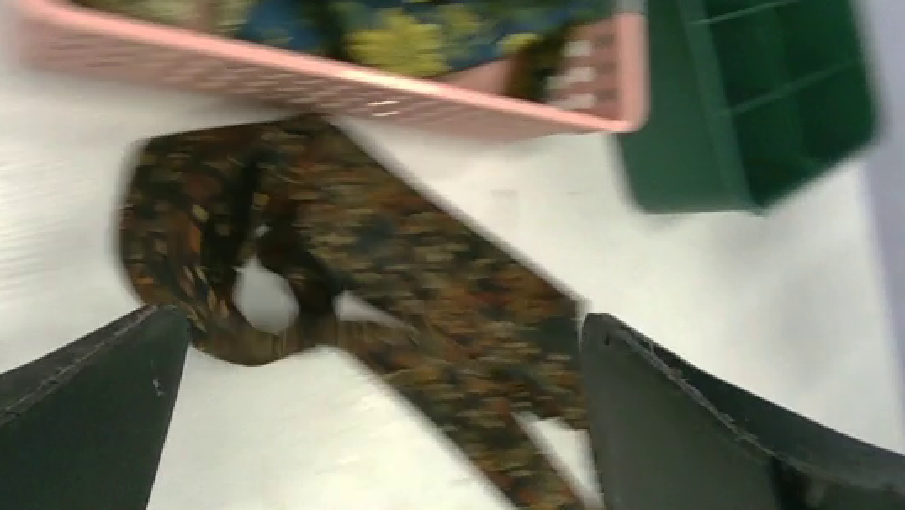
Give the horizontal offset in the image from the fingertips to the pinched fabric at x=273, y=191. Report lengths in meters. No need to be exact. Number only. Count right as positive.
-0.06
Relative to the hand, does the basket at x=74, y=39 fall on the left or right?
left
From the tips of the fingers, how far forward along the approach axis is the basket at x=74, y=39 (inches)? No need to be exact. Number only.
5
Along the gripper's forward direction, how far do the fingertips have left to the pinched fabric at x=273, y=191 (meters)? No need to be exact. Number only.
0.15
